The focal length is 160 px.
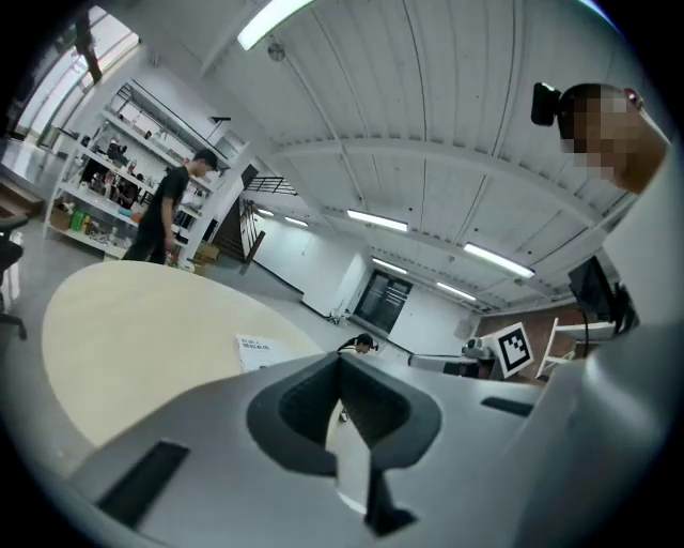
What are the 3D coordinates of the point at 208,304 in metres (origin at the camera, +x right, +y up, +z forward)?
(-0.562, -0.133, 0.575)

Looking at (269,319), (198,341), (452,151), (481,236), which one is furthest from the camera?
(481,236)

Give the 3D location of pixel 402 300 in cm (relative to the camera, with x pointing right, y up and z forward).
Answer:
(213.8, -91.0, 524.1)

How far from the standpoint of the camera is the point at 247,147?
7.041 ft

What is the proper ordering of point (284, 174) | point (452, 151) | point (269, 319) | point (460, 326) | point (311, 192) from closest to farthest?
point (269, 319)
point (452, 151)
point (284, 174)
point (311, 192)
point (460, 326)

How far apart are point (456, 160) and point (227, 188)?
125.48 inches

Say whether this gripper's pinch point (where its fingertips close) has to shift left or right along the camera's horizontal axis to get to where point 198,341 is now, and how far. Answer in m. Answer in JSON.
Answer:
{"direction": "left", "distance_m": 0.413}

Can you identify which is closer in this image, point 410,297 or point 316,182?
point 316,182

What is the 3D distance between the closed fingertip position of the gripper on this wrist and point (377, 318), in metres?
5.581

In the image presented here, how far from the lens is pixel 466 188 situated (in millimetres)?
1606

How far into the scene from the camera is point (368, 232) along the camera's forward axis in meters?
4.591

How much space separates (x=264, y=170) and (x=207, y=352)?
351.59 inches

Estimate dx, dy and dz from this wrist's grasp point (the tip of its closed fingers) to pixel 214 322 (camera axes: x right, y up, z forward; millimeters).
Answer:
(-466, -126, 378)

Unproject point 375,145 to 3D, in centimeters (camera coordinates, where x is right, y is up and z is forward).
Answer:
(42.8, 153.3, 159.5)

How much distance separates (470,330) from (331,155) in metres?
6.399

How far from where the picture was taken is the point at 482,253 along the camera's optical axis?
6.436 ft

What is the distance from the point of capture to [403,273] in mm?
5151

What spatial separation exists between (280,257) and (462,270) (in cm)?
579.0

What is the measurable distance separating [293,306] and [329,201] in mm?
3012

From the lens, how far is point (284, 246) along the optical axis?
18.901ft

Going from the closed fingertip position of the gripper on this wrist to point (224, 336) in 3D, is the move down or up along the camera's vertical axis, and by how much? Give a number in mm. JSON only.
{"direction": "down", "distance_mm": 160}

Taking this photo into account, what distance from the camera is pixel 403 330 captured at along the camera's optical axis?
5.092 meters

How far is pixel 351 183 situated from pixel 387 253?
9.939 ft

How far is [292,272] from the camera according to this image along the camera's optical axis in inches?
215.10

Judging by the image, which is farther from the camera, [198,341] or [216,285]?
[216,285]

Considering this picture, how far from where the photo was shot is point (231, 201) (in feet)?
12.598

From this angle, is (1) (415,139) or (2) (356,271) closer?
(1) (415,139)
